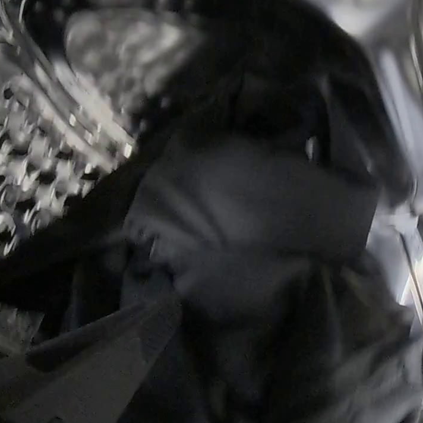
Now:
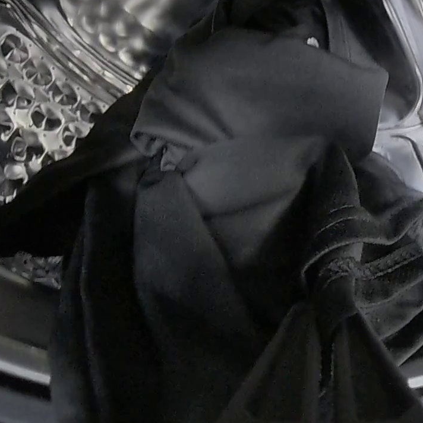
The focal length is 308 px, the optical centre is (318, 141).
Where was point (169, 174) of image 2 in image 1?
[157, 271]
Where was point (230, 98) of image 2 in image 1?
[224, 206]
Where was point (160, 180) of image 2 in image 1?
[148, 275]
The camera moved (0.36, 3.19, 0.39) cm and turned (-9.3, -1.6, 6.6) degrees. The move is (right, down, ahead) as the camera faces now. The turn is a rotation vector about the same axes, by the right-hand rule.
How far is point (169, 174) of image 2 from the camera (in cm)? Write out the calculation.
Same point in image 1: (157, 271)
Lens distortion: too large to triangulate
Depth ≈ 13.2 cm
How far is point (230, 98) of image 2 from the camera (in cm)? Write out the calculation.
Same point in image 1: (224, 206)
Lens distortion: small
Corrected for the turn = (224, 206) rotated by (9.3, 1.6, -6.6) degrees = (240, 164)
Parallax in y = 164 - 98 = 66 px
Pixels from centre = 164 - 141 = 23 px
Depth = (focal length · move down - pixels from centre · move ahead) / parallax = (308 · 3.19 - 23 · 0.39) / 66 = (982.52 - 8.97) / 66 = 973.55 / 66 = 14.8 cm
